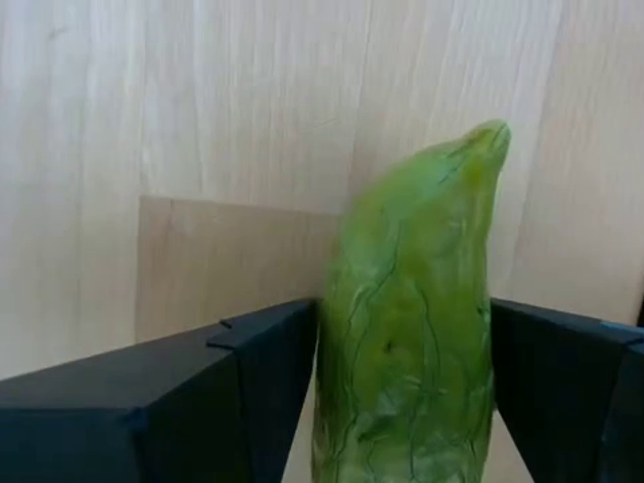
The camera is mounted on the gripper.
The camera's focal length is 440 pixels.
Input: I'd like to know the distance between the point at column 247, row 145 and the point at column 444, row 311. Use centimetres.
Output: Around 5.7 centimetres
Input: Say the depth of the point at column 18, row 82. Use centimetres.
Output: Around 9.1 centimetres
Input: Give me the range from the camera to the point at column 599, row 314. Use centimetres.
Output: Around 12.6 centimetres
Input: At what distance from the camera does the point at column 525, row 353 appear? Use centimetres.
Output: Around 8.1 centimetres
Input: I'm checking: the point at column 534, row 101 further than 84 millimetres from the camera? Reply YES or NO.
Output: YES
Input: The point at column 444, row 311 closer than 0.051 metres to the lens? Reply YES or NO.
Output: NO
